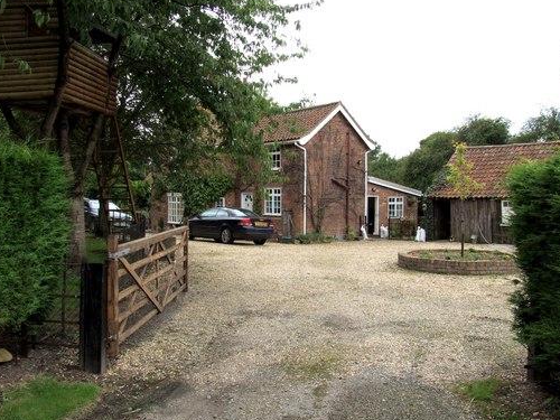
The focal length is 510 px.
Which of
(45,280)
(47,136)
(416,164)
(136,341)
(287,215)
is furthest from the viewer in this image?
(416,164)

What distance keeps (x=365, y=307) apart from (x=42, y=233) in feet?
18.1

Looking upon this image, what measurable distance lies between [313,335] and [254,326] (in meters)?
0.99

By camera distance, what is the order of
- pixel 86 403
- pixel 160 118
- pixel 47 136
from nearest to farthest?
pixel 86 403 < pixel 47 136 < pixel 160 118

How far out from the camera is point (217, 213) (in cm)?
2179

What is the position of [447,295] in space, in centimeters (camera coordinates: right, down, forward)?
(331, 168, 997)

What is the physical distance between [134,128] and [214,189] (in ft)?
44.2

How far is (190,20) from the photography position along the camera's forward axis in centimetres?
872

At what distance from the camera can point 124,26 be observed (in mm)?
7838

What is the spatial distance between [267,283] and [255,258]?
493 cm

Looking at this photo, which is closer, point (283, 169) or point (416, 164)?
point (283, 169)

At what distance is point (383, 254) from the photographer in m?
17.9

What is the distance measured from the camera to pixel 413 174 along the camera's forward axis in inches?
1796

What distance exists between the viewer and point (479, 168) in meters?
25.7

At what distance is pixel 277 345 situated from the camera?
6.44 meters

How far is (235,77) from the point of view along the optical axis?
31.2 feet

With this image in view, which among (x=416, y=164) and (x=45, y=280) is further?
(x=416, y=164)

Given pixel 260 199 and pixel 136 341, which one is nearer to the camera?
pixel 136 341

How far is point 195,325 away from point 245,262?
7300 mm

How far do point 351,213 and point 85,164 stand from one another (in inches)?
743

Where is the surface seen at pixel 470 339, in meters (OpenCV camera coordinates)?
(2.52, 1.71, 6.64)

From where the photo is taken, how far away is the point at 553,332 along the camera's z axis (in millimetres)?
3917

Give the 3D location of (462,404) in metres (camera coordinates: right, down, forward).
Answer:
(1.63, 1.75, 4.50)
